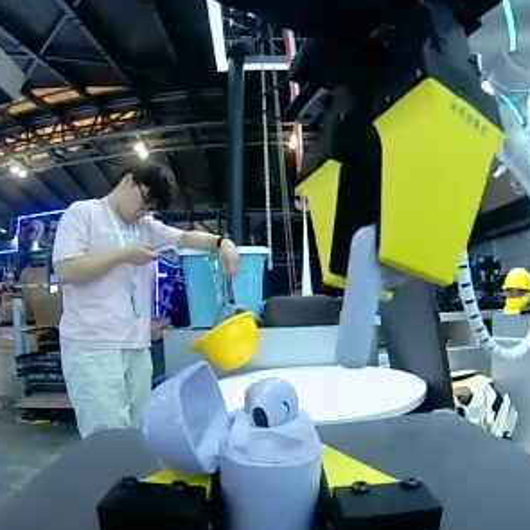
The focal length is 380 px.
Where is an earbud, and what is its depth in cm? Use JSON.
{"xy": [356, 302], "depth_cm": 7.8}
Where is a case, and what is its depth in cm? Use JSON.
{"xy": [268, 475], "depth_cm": 7.9}
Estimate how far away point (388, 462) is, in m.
0.46
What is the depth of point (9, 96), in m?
2.81
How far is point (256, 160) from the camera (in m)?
5.13
